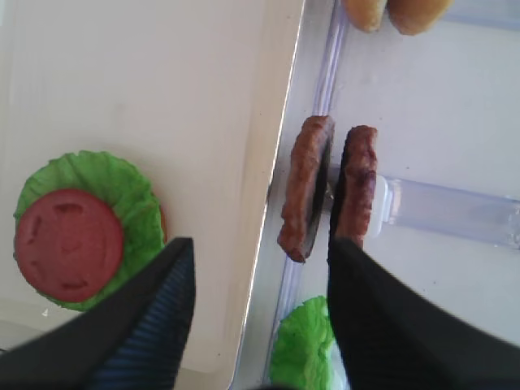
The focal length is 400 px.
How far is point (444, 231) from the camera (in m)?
0.29
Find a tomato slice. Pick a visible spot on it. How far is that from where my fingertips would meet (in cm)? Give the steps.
Where the fingertips would meet: pixel (260, 263), depth: about 12.2 cm
Tomato slice: pixel (69, 233), depth: about 29.2 cm
Ahead = object depth - fingertip depth = 29.2 - 12.2 = 17.0 cm
Right of the fingertips: about -14.0 cm
Down from the fingertips: about 1.2 cm
Straight-line distance = sqrt(ahead^2 + right^2 + down^2) = sqrt(17.0^2 + (-14.0)^2 + 1.2^2) = 22.1 cm
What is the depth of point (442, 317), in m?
0.08
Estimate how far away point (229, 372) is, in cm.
31.4
